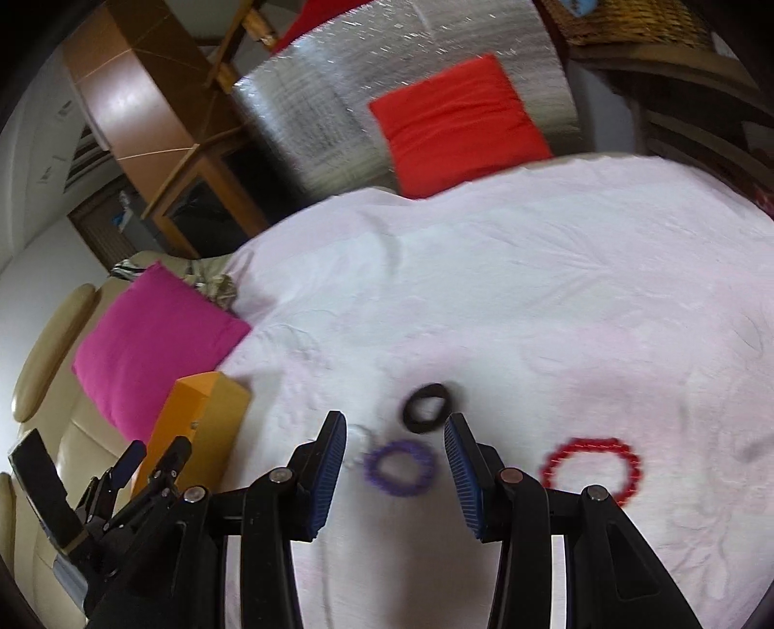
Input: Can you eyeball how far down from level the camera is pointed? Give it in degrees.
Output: Roughly 35 deg.
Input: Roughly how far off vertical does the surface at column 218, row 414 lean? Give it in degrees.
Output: Roughly 0 deg.
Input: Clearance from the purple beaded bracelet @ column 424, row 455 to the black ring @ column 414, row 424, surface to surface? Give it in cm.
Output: Roughly 0.9 centimetres.
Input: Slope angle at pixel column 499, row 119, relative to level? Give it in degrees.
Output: Roughly 50 deg.
